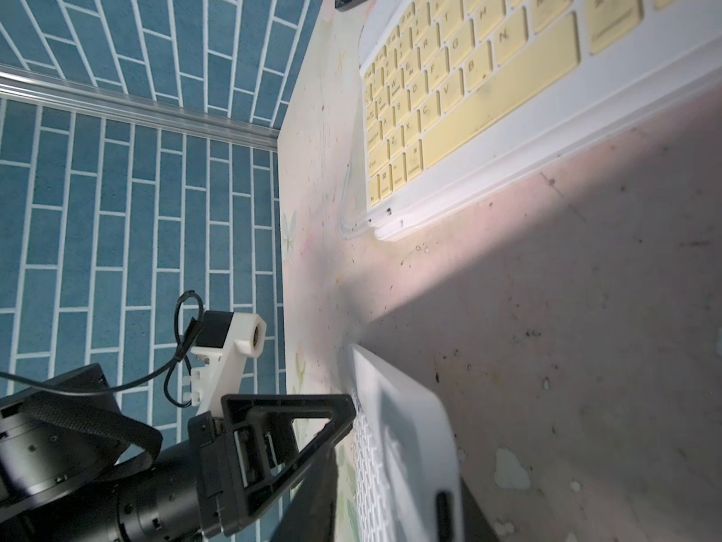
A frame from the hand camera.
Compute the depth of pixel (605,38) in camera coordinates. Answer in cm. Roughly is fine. 9 cm
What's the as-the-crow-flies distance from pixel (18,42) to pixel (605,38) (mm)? 711 mm
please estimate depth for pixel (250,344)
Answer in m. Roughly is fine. 0.24 m
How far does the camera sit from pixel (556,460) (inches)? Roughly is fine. 5 in
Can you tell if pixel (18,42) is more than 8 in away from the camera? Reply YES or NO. YES
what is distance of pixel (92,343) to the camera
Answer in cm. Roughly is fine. 49 cm
